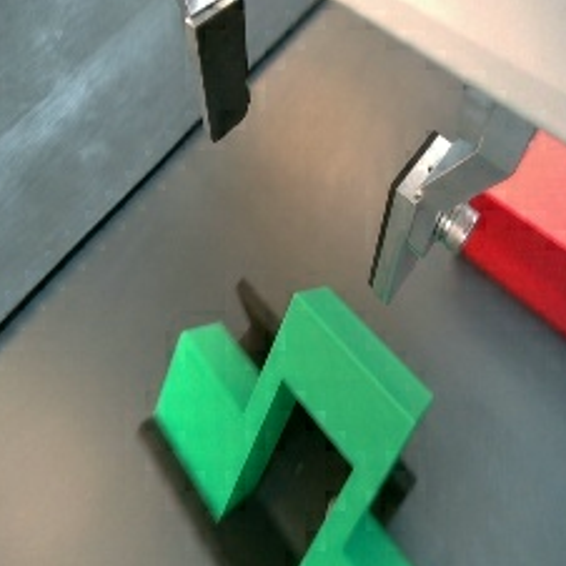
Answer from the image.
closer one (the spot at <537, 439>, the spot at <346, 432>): The spot at <346, 432>
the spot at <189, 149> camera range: 34.0 centimeters
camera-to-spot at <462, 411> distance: 23.0 centimeters
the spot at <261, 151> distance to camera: 32.6 centimeters
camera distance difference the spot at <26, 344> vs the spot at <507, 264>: 5.2 centimeters
